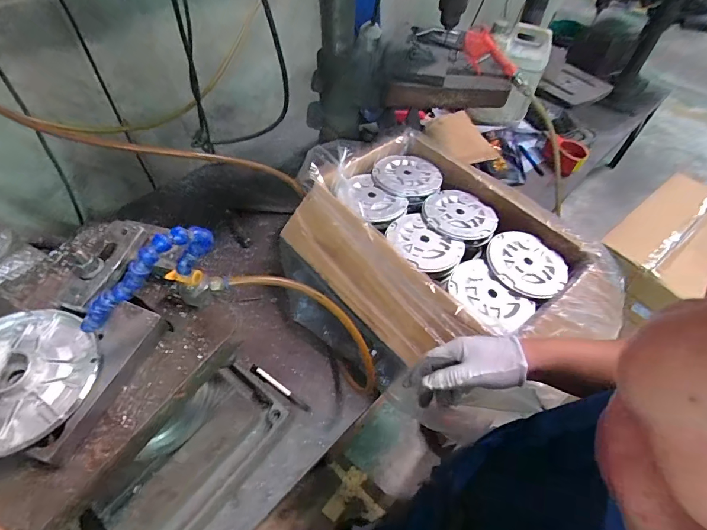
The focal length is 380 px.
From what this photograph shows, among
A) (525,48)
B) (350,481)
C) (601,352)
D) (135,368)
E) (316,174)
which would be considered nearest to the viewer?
(135,368)

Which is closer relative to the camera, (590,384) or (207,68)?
(590,384)

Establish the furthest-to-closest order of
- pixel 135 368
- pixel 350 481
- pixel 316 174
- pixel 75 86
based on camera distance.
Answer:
1. pixel 350 481
2. pixel 75 86
3. pixel 316 174
4. pixel 135 368

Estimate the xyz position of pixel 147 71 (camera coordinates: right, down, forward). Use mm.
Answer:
(-558, -524, 1033)

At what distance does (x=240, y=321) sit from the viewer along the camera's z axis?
31.44 inches

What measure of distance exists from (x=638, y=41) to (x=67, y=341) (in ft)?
6.45

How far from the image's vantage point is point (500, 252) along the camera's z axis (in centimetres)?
64.7

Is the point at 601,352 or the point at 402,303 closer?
the point at 601,352

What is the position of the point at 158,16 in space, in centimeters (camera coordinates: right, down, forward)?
(-48.5, -61.9, 95.0)

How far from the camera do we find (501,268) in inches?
24.69

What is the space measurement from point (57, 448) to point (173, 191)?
0.77 metres

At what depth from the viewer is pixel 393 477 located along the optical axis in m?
1.19

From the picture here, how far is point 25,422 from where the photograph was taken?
1.087ft

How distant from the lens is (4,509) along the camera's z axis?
0.33m

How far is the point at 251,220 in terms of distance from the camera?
0.94m

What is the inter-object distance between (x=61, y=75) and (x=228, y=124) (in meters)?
0.48

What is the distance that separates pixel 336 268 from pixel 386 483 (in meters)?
0.86

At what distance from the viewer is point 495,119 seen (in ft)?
3.73

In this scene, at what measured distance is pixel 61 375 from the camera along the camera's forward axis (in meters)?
0.36

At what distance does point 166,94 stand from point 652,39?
5.638 ft

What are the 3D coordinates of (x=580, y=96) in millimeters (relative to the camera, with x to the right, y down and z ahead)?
(773, -575, 1297)

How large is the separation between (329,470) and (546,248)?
0.83 m
